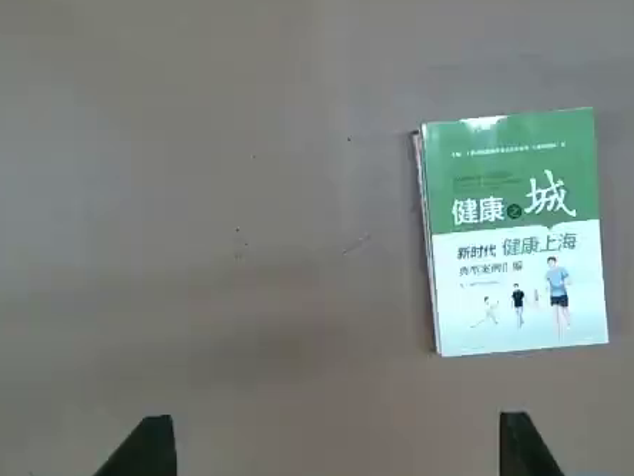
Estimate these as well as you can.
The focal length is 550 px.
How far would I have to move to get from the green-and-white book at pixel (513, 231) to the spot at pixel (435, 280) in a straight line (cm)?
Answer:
About 9.3 cm
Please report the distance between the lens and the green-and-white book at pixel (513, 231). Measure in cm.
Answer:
About 54.1 cm
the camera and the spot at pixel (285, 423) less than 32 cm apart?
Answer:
No
